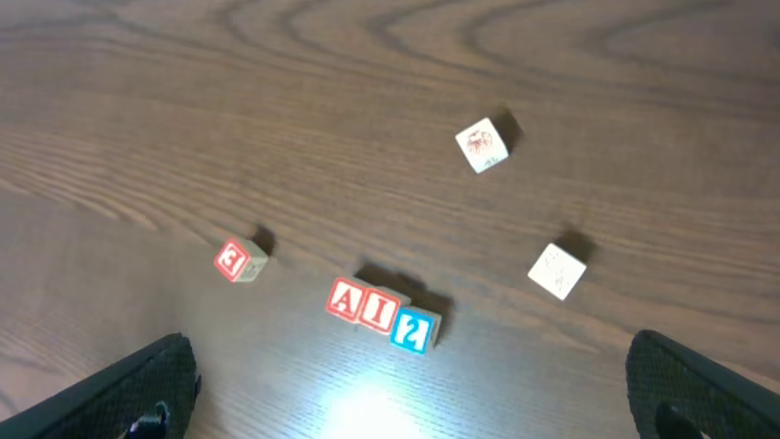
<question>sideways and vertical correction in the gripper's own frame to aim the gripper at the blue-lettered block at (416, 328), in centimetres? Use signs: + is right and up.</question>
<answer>0.8, -16.0</answer>
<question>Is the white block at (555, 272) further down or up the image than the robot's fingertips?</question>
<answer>up</answer>
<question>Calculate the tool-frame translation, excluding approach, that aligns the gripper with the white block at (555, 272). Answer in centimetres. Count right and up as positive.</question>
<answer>10.8, -10.6</answer>
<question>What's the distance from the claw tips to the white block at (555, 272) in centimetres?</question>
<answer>25.0</answer>
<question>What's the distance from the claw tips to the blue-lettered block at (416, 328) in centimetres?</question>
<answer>25.7</answer>
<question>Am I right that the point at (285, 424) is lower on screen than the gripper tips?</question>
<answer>yes</answer>
